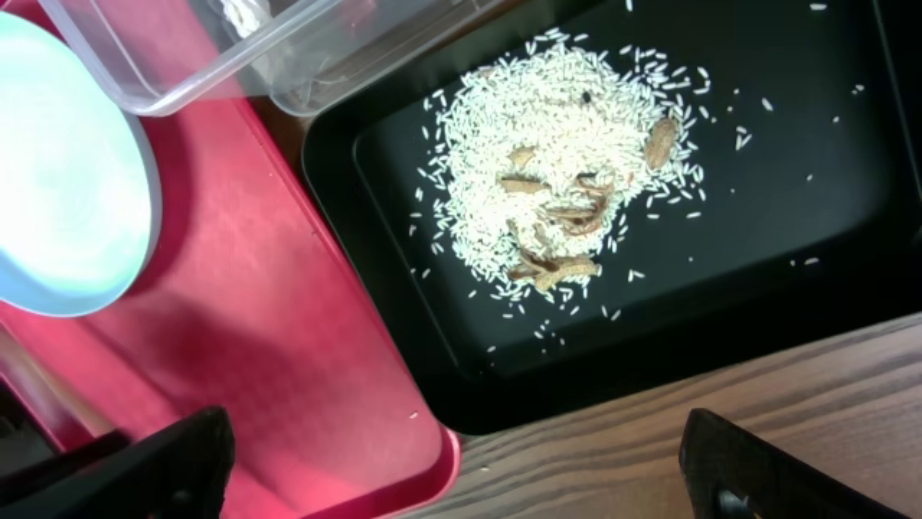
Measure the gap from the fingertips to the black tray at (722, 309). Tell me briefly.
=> About 0.207 m straight-line.
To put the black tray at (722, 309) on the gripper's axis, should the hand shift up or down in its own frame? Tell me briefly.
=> Shift down.
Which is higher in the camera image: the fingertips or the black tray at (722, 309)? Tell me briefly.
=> The black tray at (722, 309) is higher in the camera image.
